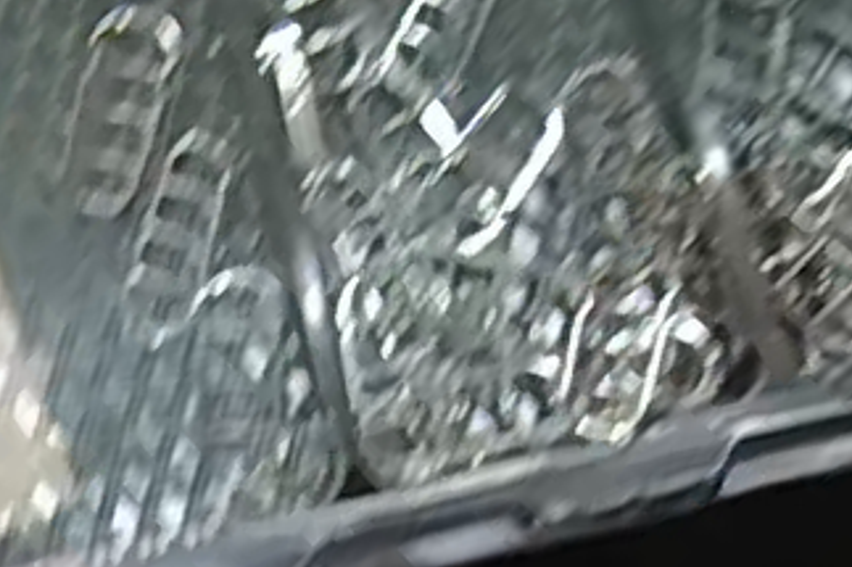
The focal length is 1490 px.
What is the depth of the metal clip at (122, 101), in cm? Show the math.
Endpoints: (148, 4), (85, 218)
Physical span ~ 5.8 cm
Apparent span = sqrt((148 - 85)**2 + (218 - 4)**2) = 223 px
Distance from the camera = focal length * physical span / apparent span = 1490 * 5.8 / 223 = 38.8 cm
